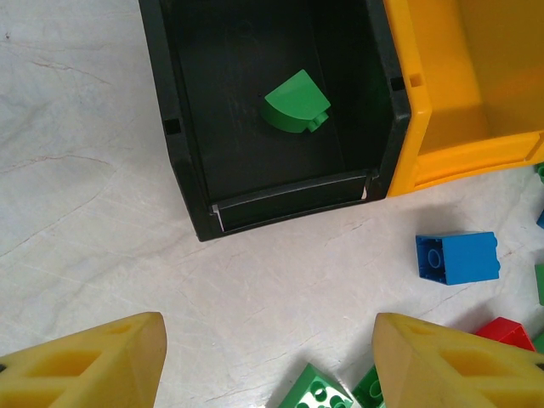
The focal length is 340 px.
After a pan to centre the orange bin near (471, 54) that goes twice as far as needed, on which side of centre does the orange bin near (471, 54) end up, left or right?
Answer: left
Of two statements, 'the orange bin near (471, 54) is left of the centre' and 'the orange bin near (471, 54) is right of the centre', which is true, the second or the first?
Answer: the second
